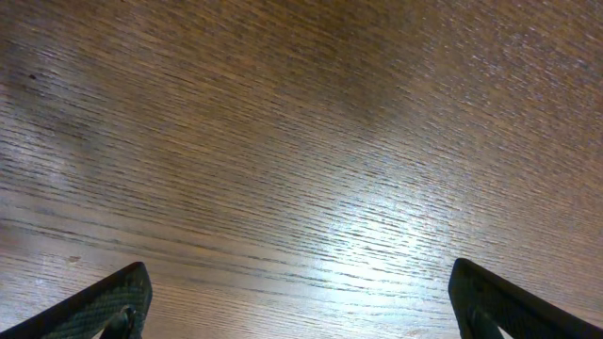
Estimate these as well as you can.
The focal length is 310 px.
* **distance from camera to point 48,311:** 64 mm
* **point 263,298 z distance from camera:** 151 mm
* **depth separation point 121,93 to point 154,202:** 21 mm
* **distance camera to point 191,166:** 113 mm
* **point 446,120 depth value:** 112 mm
* **point 480,90 depth from viewpoint:** 108 mm
